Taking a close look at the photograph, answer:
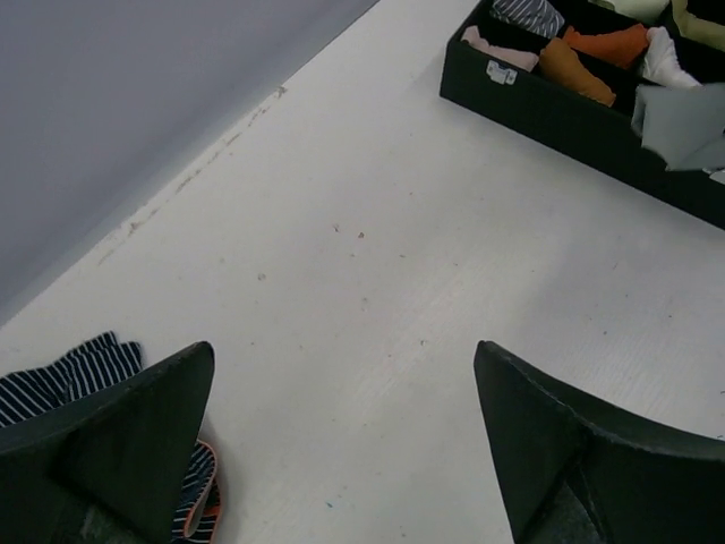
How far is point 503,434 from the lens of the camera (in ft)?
0.389

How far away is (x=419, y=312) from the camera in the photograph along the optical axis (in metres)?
0.421

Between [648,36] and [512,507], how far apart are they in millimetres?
540

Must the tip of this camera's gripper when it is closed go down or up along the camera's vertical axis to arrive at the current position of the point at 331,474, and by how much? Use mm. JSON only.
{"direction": "down", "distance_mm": 143}

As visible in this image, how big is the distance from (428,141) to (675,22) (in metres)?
0.302

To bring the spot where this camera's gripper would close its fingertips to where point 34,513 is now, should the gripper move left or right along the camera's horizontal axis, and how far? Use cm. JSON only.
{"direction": "left", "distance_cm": 4.3}

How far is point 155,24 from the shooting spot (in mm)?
384

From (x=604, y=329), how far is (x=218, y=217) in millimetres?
400

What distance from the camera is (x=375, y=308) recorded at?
42.4cm

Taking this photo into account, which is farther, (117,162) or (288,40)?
(288,40)

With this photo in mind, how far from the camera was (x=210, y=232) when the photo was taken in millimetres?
459

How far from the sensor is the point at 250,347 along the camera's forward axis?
412 millimetres

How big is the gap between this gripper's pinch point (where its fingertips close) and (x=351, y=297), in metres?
0.280

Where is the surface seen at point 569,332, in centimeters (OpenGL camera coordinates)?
(18.6, -5.3, -41.1)

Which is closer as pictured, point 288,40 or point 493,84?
point 493,84

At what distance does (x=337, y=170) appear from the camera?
48.4 cm

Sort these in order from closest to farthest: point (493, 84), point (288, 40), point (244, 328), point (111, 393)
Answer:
point (111, 393), point (244, 328), point (493, 84), point (288, 40)

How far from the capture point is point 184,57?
0.427 meters

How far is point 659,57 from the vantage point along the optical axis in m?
0.467

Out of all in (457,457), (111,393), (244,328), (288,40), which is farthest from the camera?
(288,40)

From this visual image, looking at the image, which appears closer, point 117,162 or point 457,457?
point 457,457

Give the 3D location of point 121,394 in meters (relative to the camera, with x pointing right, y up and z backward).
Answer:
(-0.054, -0.026, -0.094)

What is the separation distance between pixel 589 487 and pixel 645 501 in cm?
1.5

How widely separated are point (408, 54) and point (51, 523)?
0.581m

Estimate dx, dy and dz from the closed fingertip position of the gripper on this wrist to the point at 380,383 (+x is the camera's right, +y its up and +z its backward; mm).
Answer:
(17, -72, -249)

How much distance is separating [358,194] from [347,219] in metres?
0.032

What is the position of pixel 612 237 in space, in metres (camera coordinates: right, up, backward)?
(0.247, 0.039, -0.446)
